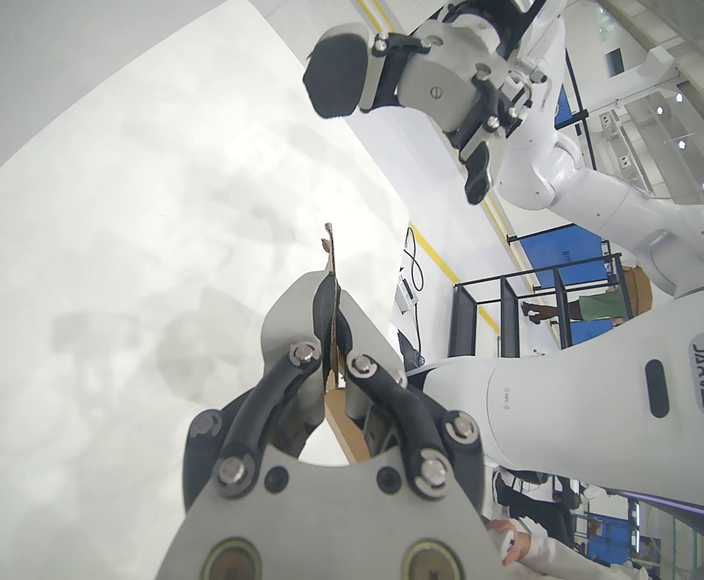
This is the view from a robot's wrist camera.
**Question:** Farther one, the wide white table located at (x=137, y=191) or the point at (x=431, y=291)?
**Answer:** The point at (x=431, y=291) is the farther one.

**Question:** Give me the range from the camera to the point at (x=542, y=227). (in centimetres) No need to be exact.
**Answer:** About 317 centimetres.

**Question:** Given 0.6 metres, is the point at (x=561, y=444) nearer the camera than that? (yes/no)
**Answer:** yes

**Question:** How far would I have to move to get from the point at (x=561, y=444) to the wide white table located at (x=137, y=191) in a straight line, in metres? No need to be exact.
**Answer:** ~0.67 metres

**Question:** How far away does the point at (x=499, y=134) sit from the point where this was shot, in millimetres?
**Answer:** Looks like 167 millimetres.

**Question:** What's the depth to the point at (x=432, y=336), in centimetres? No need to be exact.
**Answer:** Around 188 centimetres.

